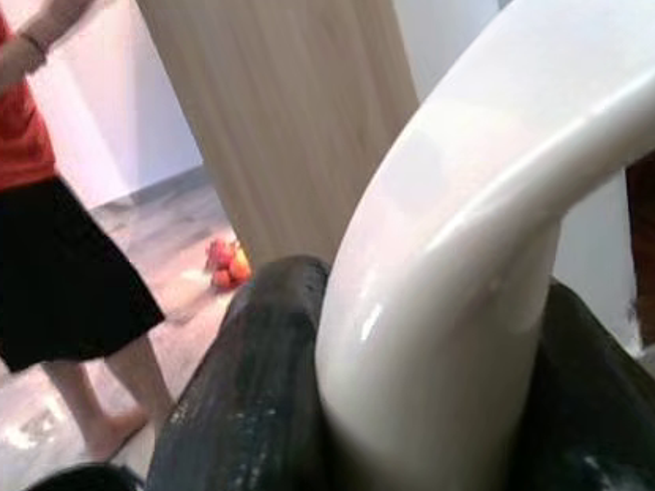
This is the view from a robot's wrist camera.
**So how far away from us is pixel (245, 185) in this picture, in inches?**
I'd say 50.1 in.

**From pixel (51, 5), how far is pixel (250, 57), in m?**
About 0.340 m, straight-line.

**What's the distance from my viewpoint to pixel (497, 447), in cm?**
6.1 cm or so.

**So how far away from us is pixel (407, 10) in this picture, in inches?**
Its depth is about 42.4 in.

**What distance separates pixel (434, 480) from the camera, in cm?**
6.1 cm or so.

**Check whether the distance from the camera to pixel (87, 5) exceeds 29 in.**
yep

